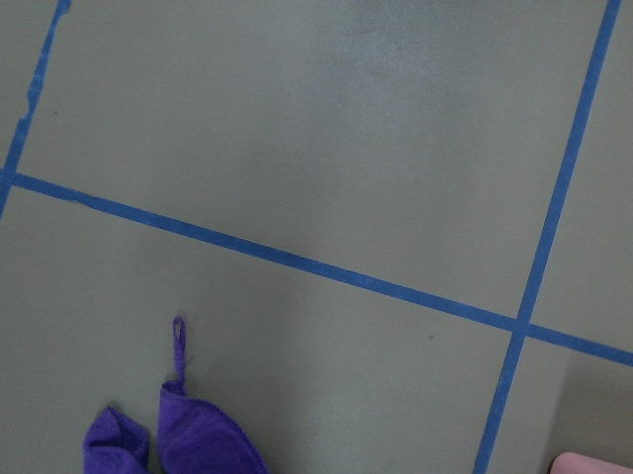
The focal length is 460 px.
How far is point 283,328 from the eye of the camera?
13.40 inches

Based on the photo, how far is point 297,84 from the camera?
344mm

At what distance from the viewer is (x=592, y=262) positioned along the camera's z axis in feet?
1.118

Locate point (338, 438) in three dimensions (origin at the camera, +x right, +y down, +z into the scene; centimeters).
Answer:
(1.6, 15.1, 33.8)

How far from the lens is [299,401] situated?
1.113ft

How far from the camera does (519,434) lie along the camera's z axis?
1.108ft

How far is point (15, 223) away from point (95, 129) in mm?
93

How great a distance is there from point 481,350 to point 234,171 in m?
0.227

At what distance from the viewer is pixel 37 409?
0.340 m

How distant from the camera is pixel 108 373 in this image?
0.340 meters

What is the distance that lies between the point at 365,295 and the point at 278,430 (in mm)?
119

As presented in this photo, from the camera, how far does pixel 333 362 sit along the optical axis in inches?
13.37

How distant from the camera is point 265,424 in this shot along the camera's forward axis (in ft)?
1.114

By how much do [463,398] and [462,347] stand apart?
0.038 m

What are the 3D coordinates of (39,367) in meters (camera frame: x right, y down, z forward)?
(-0.208, 0.099, 0.340)

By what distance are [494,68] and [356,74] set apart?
104mm

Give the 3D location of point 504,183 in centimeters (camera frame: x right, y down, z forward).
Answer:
(14.0, -3.9, 34.2)

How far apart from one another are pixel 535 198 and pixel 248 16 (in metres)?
0.256
